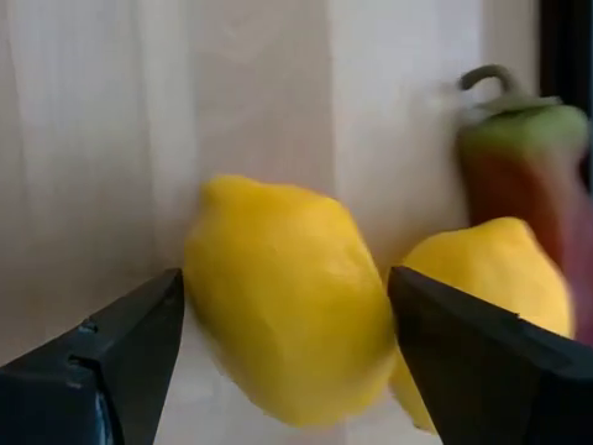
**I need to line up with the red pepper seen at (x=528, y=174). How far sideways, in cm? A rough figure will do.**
It comes to 8 cm right.

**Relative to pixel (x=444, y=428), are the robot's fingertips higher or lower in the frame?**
In the frame, the robot's fingertips appear higher than pixel (x=444, y=428).

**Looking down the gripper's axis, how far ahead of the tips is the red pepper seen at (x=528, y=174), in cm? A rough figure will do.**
Estimated 3 cm.

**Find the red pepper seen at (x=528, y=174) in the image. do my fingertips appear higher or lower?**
In the image, the fingertips appear lower than the red pepper seen at (x=528, y=174).

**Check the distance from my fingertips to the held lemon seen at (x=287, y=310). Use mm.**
I estimate 25 mm.

